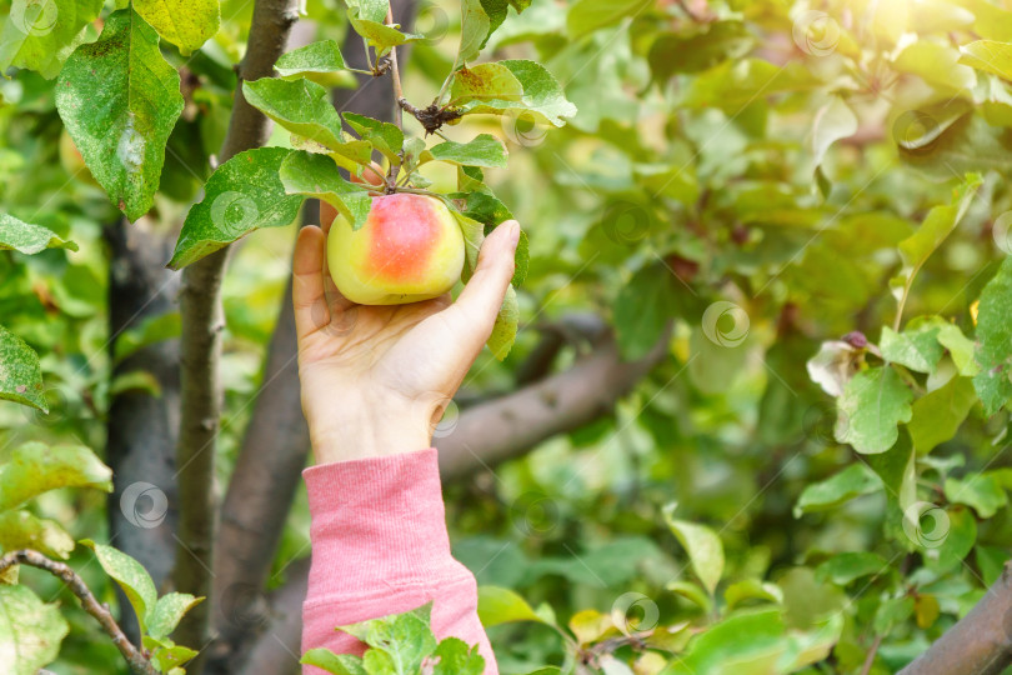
> which is deeper the apple at pixel (396, 251) or the thick tree branch at pixel (544, 409)
The thick tree branch.
> Work out how far the green leaf at pixel (121, 109) is from the camera's viewpoint.
65.6 cm.
> camera to the point at (426, 545) distance pls
67.6 cm.
> Please give distance of the green leaf at pixel (121, 109) from the thick tree branch at pixel (544, 409).
61.2 cm.
> Less than 30 cm between the lens and the point at (124, 105)? Reply YES or NO.
NO.
> Of the point at (415, 471) and the point at (795, 223), which has the smaller depth?
The point at (415, 471).
